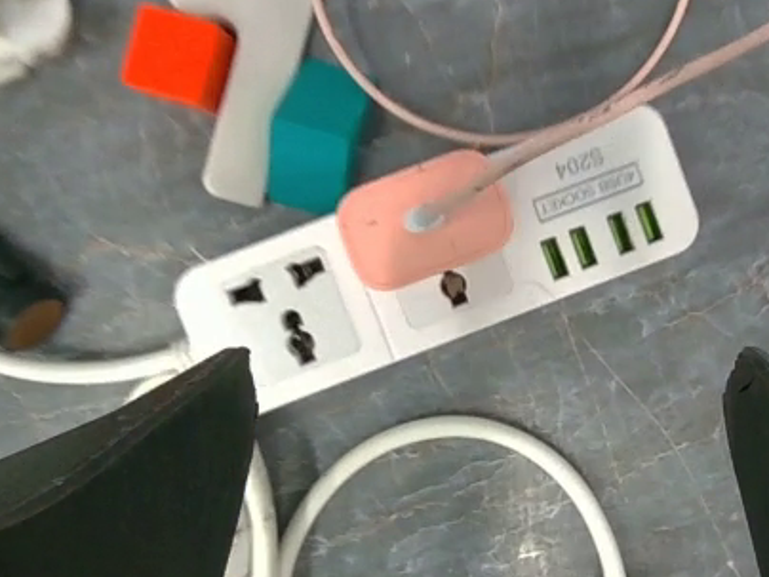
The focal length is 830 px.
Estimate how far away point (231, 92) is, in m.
0.263
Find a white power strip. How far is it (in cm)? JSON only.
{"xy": [275, 298], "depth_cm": 24.8}
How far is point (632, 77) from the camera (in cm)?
27.8
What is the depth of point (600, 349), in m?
0.284
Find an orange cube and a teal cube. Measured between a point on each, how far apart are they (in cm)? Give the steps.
Orange cube: pixel (179, 48), depth ≈ 24.9 cm
Teal cube: pixel (320, 117), depth ≈ 25.6 cm
Gap in the image plane ≈ 4.6 cm
Depth gap = 25.6 - 24.9 = 0.7 cm
Distance = √(gap in the image plane² + depth gap²) = √(4.6² + 0.7²) = 4.7 cm
